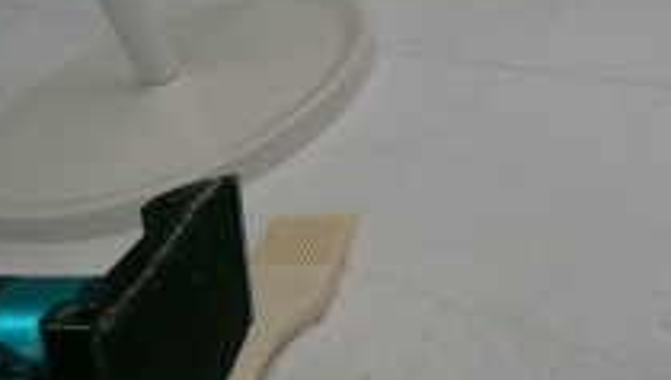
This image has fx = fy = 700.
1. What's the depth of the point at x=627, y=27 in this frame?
about 286 mm
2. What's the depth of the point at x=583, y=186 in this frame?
about 216 mm
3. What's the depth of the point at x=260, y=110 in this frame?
about 296 mm
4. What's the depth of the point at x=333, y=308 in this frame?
about 209 mm
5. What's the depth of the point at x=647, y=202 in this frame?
about 201 mm
